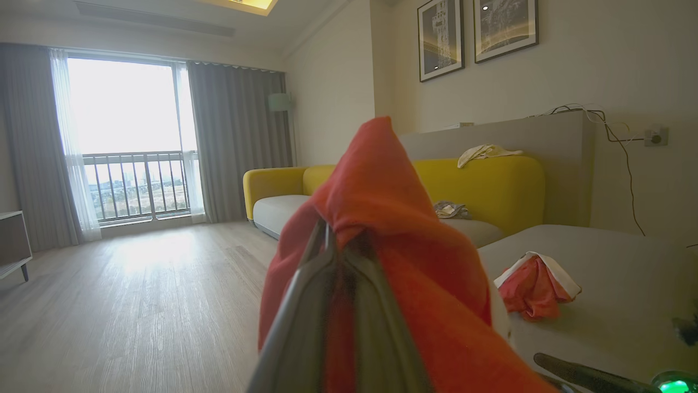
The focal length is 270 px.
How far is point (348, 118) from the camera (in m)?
2.751
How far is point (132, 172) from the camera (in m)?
3.000
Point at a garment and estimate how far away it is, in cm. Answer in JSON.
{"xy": [488, 150], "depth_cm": 145.9}
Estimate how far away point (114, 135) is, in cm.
287.7
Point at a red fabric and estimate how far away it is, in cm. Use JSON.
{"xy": [531, 291], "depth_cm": 49.1}
